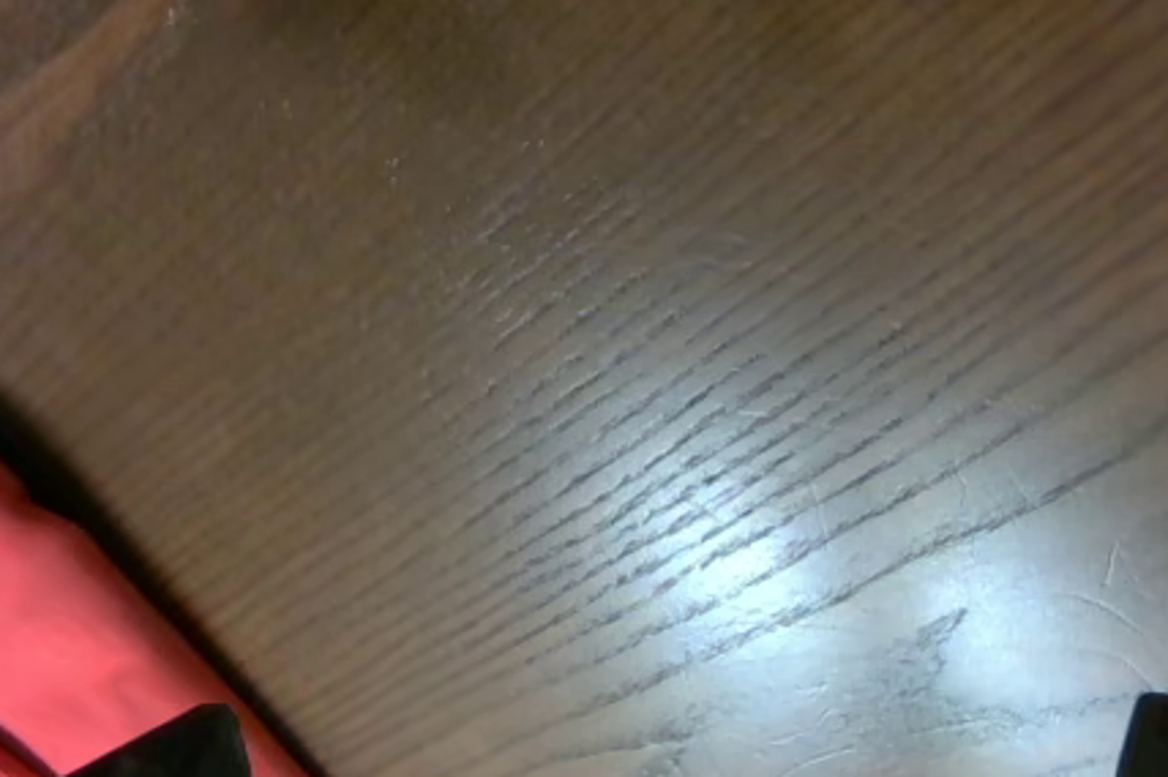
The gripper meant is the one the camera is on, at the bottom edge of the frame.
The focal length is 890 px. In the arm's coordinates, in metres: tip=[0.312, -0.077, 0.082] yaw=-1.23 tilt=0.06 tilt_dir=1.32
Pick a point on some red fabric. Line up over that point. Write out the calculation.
Red fabric: pixel (4, 661)
Going straight down, the gripper lands at: (702, 442)
Gap right in the picture ≈ -0.169 m
Gap up in the picture ≈ -0.063 m
Picture right, in the arm's axes = (cos(yaw), sin(yaw)) = (cos(-1.23), sin(-1.23)) = (0.334, -0.942)
Picture up, in the arm's axes = (-sin(yaw), cos(yaw)) = (0.942, 0.334)
Move = gap right × picture right + gap up × picture up = -0.169 × (0.334, -0.942) + (-0.063) × (0.942, 0.334) = (-0.116, 0.138) m
Target = tip + move = (0.312, -0.077) + (-0.116, 0.138) = (0.196, 0.061) m
Distance to move = √((-0.116)² + 0.138²) = 0.180 m
Lined up already (within 0.02 m)? 0.180 ≥ 0.02, so no
